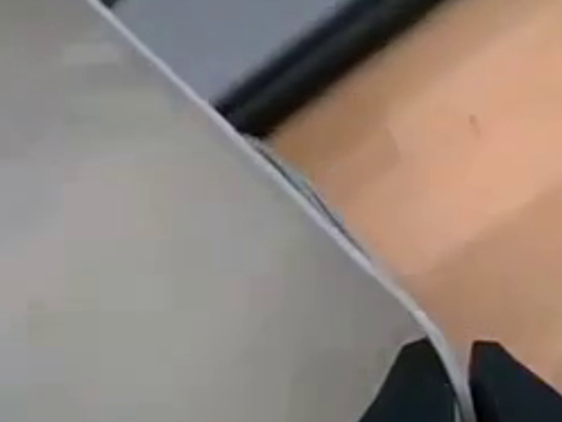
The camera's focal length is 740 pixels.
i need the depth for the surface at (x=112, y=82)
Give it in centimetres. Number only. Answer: 19.8
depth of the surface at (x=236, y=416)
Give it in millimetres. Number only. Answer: 182
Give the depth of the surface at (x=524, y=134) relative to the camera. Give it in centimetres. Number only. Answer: 28.4
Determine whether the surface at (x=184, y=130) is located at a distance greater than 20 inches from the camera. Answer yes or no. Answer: no
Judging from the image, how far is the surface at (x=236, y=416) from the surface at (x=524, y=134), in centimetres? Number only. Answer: 17.0
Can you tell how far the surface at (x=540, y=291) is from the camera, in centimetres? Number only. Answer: 25.8
